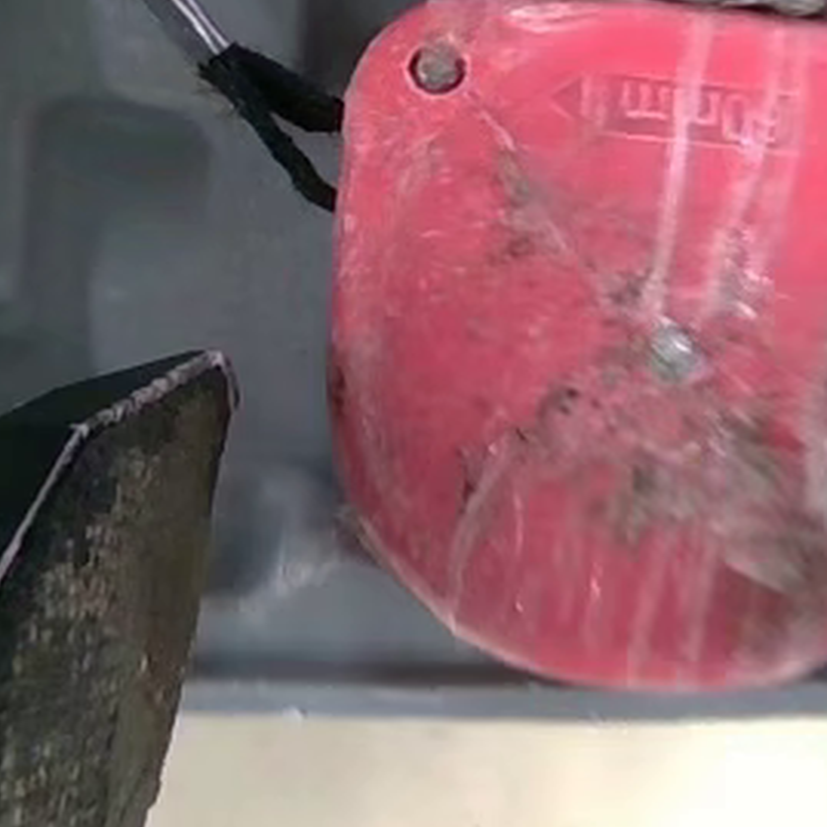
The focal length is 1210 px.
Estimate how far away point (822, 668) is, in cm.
10.9
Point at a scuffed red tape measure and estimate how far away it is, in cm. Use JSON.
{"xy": [662, 324], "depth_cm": 9.3}
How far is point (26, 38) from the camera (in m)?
0.099
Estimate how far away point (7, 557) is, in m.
0.063
